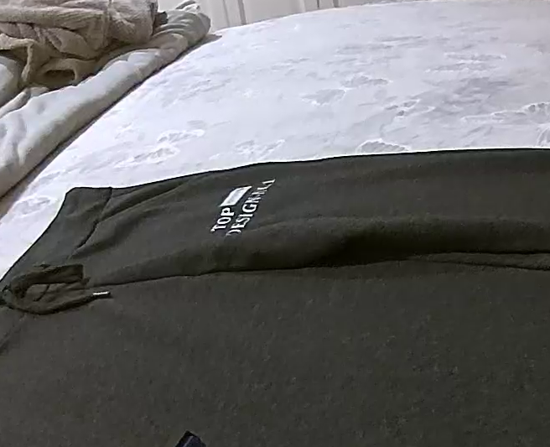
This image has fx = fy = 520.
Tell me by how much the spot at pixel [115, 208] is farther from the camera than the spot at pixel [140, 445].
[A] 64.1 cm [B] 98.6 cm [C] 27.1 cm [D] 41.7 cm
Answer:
C
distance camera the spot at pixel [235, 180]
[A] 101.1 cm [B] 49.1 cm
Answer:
B
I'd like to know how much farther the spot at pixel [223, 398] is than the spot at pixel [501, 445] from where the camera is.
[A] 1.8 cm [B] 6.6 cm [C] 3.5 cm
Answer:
B
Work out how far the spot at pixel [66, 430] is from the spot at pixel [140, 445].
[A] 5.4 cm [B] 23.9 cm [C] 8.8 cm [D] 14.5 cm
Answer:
A
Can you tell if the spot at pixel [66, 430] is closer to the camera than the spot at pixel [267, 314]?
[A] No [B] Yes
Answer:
B
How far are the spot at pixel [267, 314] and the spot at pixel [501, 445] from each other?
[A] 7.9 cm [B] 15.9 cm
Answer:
B
